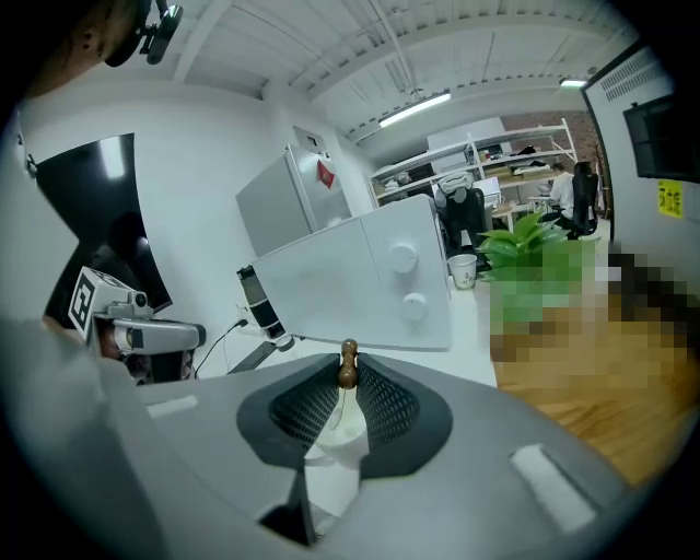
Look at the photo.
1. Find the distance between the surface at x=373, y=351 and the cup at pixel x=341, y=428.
159 millimetres
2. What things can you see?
I can see a white appliance with knobs, a fridge, a paper cup, a green plant, office chairs, shelves and a seated person.
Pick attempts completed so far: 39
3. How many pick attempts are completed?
39 pick attempts have been completed.
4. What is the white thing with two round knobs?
It looks like a white microwave oven.
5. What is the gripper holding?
The gripper is holding a brown wooden knob or handle between its jaws.
